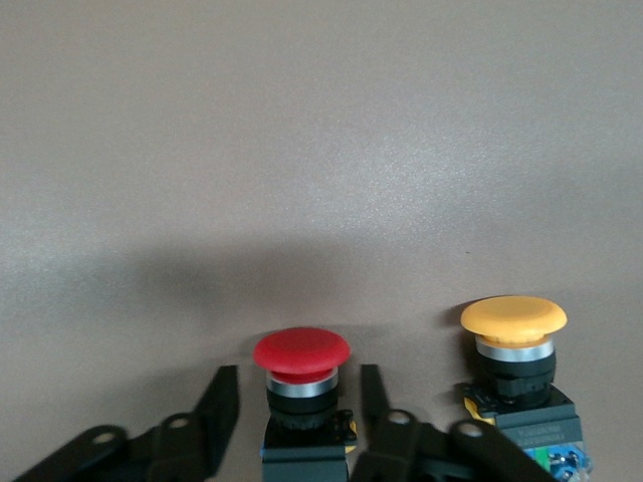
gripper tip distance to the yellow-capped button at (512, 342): 3.5 inches
